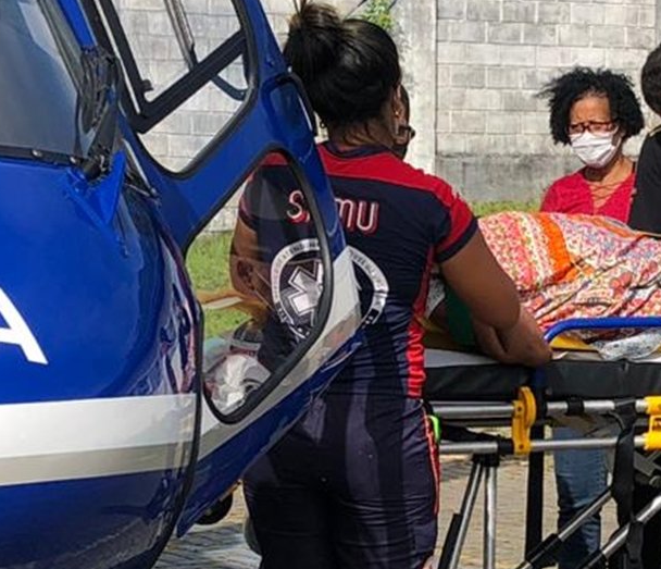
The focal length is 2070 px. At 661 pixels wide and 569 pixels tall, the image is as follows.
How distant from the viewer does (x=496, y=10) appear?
23082 millimetres

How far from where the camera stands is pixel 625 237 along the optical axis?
5447 mm

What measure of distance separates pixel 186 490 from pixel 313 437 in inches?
45.5

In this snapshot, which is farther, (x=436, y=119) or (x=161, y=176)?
(x=436, y=119)

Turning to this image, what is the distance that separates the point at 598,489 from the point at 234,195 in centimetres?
295

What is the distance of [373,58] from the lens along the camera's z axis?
477cm

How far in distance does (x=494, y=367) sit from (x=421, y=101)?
17.9 metres

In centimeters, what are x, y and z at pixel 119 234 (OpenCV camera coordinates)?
(-34, -8, 338)

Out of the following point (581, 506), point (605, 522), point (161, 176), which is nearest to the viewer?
point (161, 176)

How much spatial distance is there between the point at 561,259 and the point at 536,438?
18.4 inches

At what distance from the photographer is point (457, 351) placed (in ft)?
16.8

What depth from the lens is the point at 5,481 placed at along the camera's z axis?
3.00 meters

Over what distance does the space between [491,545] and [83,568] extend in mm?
2075

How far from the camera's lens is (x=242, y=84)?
14.0 ft

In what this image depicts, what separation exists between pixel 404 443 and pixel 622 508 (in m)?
0.83

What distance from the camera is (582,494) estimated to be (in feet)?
22.1

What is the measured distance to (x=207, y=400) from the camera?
3710mm

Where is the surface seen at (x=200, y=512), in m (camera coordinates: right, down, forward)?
(-0.24, 0.42, 3.84)

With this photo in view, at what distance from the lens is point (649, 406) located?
508cm

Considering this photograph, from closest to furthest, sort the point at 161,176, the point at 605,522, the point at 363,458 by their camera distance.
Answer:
the point at 161,176
the point at 363,458
the point at 605,522

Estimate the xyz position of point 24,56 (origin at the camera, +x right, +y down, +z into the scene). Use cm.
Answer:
(-53, -39, 364)

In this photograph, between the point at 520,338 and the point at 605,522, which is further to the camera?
the point at 605,522

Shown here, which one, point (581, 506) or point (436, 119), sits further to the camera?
point (436, 119)
